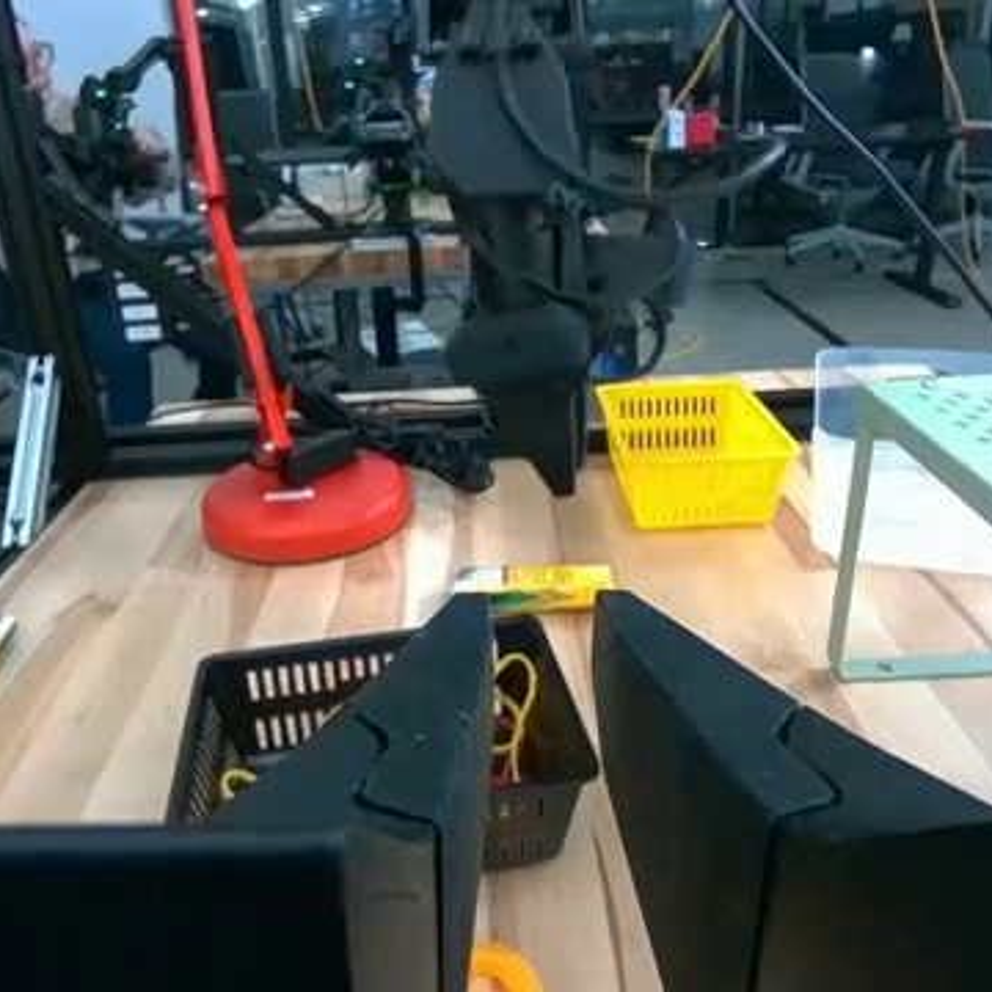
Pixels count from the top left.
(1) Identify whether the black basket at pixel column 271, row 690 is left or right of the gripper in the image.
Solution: left
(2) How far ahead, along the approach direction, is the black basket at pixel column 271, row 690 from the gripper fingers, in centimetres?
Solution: roughly 25.2 cm
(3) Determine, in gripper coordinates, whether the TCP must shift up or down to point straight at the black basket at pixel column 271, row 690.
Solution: down
